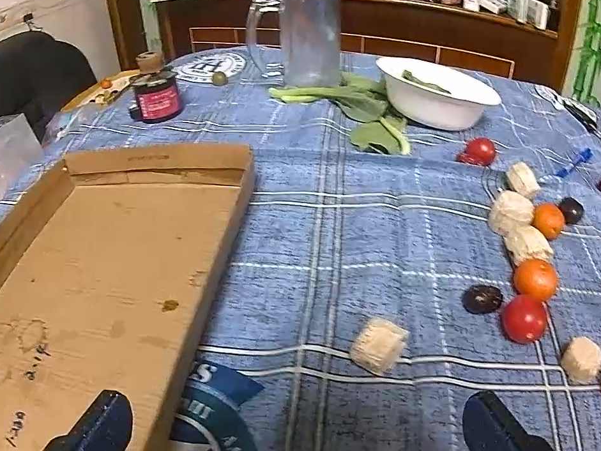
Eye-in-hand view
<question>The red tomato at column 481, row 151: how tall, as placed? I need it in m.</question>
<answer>0.020</answer>
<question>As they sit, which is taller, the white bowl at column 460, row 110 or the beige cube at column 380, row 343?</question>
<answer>white bowl</answer>
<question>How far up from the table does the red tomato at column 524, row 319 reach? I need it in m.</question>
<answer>0.023</answer>
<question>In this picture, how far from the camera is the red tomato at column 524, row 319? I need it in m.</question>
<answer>0.208</answer>
